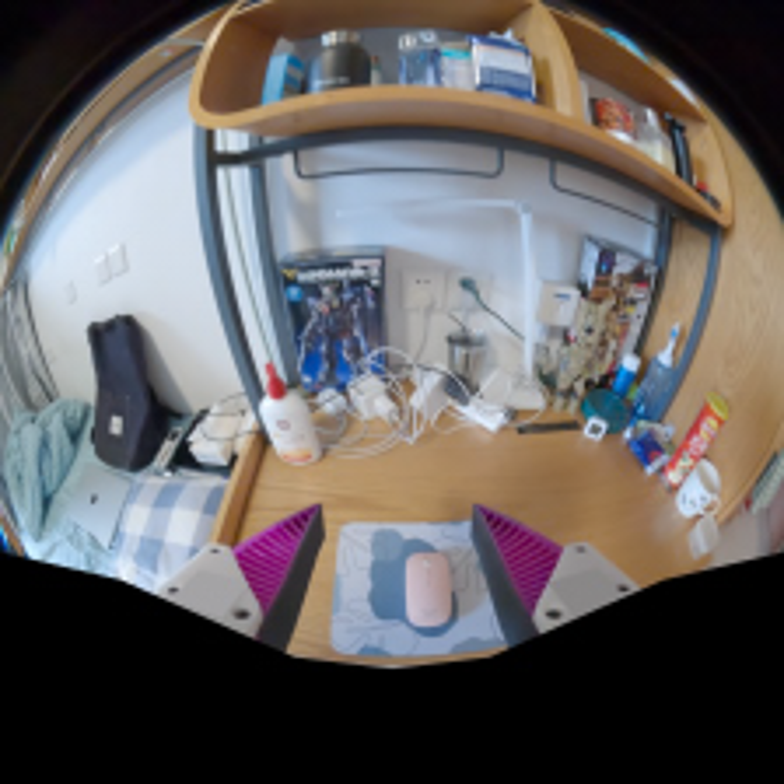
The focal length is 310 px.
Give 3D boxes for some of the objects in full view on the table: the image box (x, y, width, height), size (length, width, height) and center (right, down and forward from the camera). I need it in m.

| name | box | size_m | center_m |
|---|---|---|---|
| white bottle | [259, 364, 63, 102] | [0.075, 0.043, 0.168] | [-0.165, 0.067, 0.490] |

